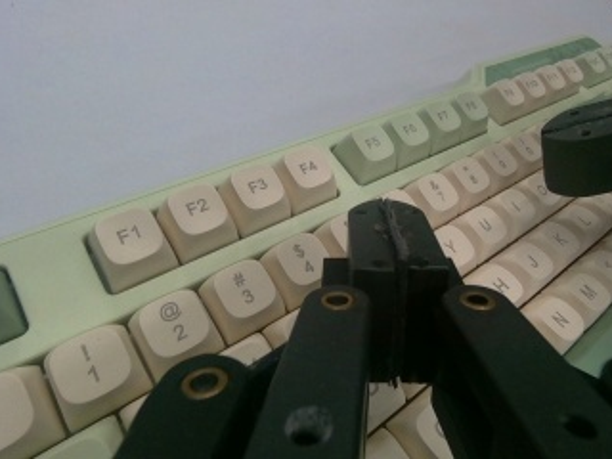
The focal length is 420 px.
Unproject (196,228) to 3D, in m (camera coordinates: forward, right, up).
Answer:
(0.115, -0.029, 0.000)

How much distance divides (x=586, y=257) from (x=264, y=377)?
0.14 metres

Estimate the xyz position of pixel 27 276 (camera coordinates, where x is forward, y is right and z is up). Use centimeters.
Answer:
(10.9, -6.9, -1.2)

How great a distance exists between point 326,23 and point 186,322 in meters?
0.23

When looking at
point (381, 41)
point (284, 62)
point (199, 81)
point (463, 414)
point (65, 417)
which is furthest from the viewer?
point (381, 41)

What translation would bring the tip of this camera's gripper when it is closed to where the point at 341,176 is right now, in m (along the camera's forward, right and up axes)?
(0.037, -0.006, 0.021)

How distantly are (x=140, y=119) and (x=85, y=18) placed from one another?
0.09 metres

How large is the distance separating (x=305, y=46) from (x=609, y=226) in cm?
18.7

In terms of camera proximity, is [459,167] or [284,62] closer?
[459,167]

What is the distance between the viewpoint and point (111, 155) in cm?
17.7

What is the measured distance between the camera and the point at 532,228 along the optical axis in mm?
154

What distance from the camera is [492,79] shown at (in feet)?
0.67

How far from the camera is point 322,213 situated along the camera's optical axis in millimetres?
136

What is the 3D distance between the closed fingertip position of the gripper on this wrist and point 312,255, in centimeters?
2.0

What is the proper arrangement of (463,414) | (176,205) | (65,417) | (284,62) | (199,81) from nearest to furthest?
(463,414), (65,417), (176,205), (199,81), (284,62)

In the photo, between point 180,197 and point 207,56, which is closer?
point 180,197

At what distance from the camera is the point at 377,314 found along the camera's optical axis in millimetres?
77

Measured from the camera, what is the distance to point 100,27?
0.742 feet

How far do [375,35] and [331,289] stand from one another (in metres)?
0.24

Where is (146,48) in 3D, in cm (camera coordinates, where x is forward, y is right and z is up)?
(22.2, -8.2, 9.4)

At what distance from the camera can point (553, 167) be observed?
125mm

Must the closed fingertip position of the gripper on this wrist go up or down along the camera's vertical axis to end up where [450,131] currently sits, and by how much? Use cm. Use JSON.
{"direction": "up", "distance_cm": 4.1}

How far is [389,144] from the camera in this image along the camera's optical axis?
5.86 inches

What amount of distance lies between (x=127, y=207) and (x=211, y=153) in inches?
2.90

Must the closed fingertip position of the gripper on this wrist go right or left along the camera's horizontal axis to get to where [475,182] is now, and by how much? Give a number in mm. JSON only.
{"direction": "right", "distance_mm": 44}

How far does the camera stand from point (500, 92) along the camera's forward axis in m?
0.18

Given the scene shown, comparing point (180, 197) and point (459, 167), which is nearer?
point (180, 197)
